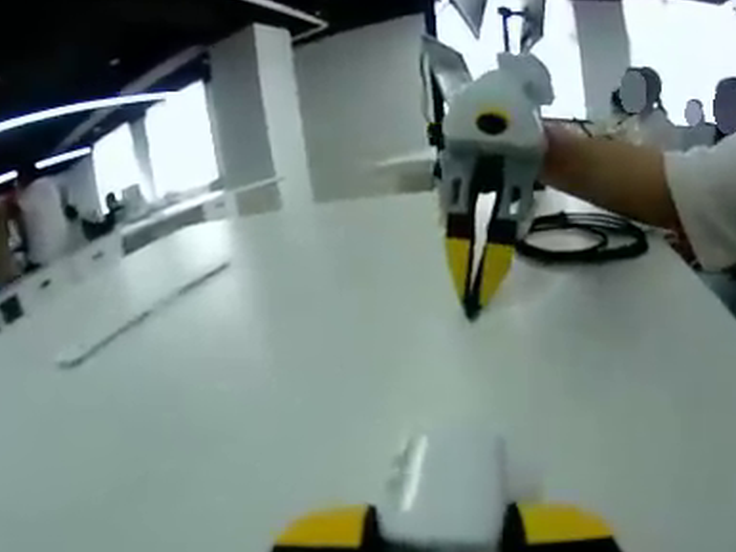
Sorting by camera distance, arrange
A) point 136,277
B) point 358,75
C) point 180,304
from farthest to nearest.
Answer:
1. point 358,75
2. point 136,277
3. point 180,304

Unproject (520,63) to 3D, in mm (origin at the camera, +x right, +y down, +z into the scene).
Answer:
(108, -165, 261)

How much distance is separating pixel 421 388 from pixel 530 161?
0.204 m

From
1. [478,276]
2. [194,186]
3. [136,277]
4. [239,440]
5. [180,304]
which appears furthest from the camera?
[194,186]

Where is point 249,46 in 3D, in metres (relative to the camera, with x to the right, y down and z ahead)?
(-1.454, -2.638, 3.979)

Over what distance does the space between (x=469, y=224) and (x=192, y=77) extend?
6.387 m

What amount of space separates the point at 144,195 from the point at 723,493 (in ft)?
23.511

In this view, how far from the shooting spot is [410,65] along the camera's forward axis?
459.0 cm

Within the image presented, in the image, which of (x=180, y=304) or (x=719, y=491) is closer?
(x=719, y=491)

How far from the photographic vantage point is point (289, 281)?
0.434 meters

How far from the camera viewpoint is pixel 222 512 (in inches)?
5.69

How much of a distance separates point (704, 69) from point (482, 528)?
5512 mm

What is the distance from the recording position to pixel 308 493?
0.150 m

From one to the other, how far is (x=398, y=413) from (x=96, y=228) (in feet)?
11.933

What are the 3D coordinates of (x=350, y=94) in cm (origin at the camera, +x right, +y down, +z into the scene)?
(-29.8, -239.7, 497.0)

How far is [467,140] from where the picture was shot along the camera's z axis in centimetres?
29.2

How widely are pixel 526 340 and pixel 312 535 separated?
187 mm

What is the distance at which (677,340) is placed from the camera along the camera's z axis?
18.9cm

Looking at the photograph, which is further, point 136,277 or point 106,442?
point 136,277

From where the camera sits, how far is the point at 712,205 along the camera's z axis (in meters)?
0.298

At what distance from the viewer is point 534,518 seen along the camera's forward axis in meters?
0.080

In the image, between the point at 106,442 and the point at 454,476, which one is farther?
the point at 106,442

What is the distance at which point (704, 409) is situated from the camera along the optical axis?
0.132 m
